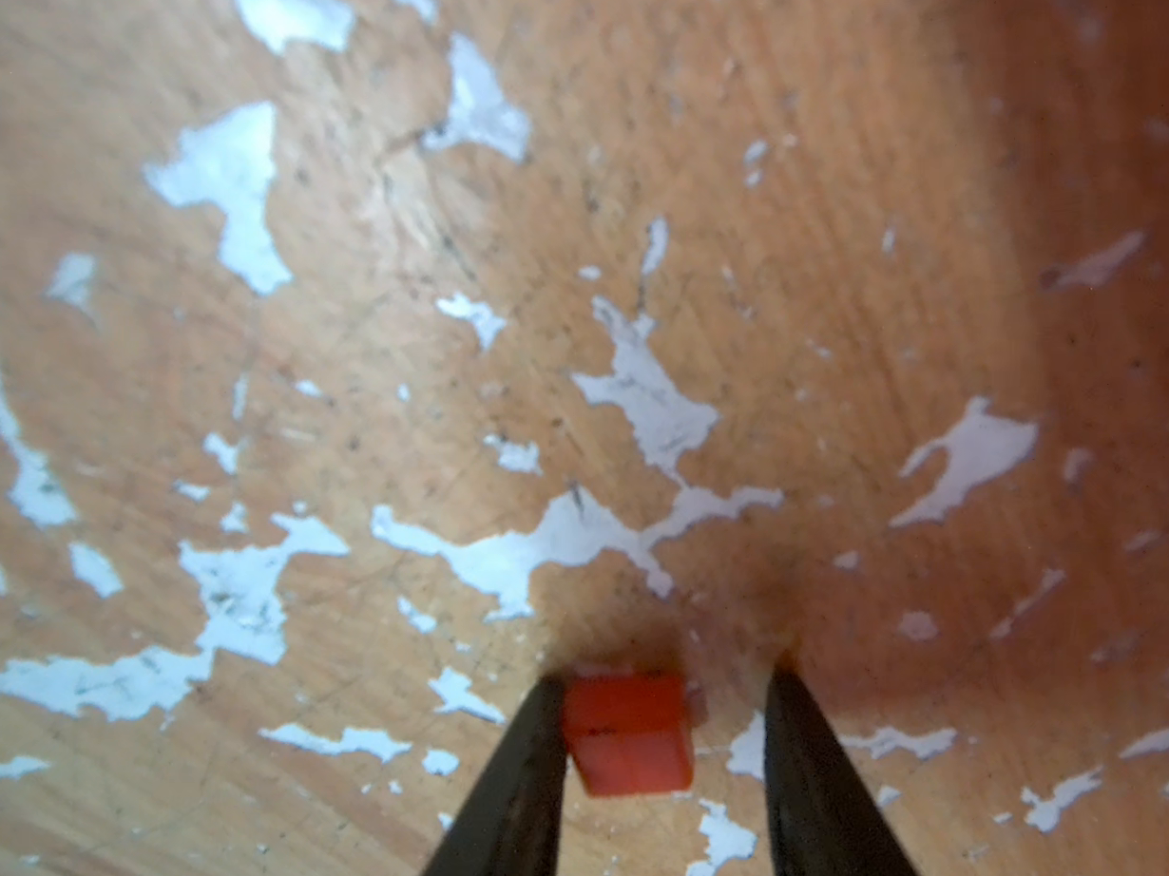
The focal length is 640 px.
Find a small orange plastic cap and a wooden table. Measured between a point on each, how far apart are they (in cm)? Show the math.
Small orange plastic cap: pixel (627, 733), depth ≈ 8.9 cm
Wooden table: pixel (1058, 189), depth ≈ 5.8 cm
Difference across the image ≈ 7.6 cm
Depth difference = 8.9 - 5.8 = 3.1 cm
Straight-line distance = √(difference across the image² + depth difference²) = √(7.6² + 3.1²) = 8.2 cm
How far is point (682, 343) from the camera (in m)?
0.066
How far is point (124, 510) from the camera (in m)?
0.078
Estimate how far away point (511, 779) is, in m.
0.074
